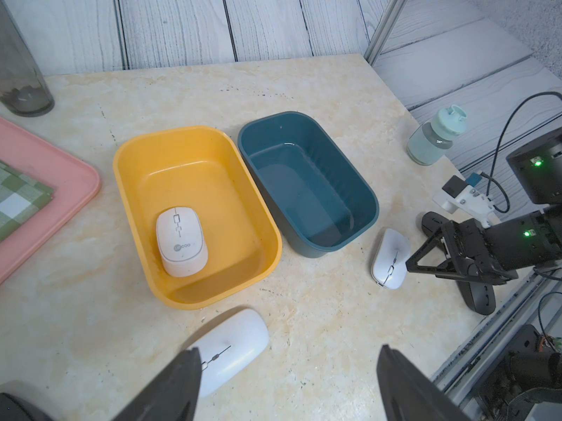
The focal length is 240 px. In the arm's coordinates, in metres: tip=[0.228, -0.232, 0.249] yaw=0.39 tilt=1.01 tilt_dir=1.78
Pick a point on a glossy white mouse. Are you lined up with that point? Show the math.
Glossy white mouse: at (236, 341)
Where the gripper would land if it went straight down: (232, 360)
Offset right in the picture ≈ 0.004 m
Offset up in the picture ≈ 0.019 m
Picture right, in the arm's axes = (cos(yaw), sin(yaw)) = (cos(0.39), sin(0.39)) = (0.925, 0.380)
Picture up, in the arm's axes = (-sin(yaw), cos(yaw)) = (-0.380, 0.925)
Move = offset right · picture right + offset up · picture up = 0.004 · (0.925, 0.380) + 0.019 · (-0.380, 0.925) = (-0.004, 0.019) m
Goal = tip + move = (0.228, -0.232) + (-0.004, 0.019) = (0.224, -0.213) m
Distance to move = √((-0.004)² + 0.019²) = 0.019 m
Lined up (within 0.02 m)? 0.019 < 0.02, so yes
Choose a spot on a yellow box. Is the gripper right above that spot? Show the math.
Yellow box: at (180, 167)
Where the gripper would land if it went straight down: (232, 360)
Offset right in the picture ≈ -0.108 m
Offset up in the picture ≈ 0.258 m
Picture right, in the arm's axes = (cos(yaw), sin(yaw)) = (cos(0.39), sin(0.39)) = (0.925, 0.380)
Picture up, in the arm's axes = (-sin(yaw), cos(yaw)) = (-0.380, 0.925)
Move = offset right · picture right + offset up · picture up = -0.108 · (0.925, 0.380) + 0.258 · (-0.380, 0.925) = (-0.198, 0.198) m
Goal = tip + move = (0.228, -0.232) + (-0.198, 0.198) = (0.030, -0.034) m
Distance to move = √((-0.198)² + 0.198²) = 0.280 m
Lined up (within 0.02 m)? 0.280 ≥ 0.02, so no
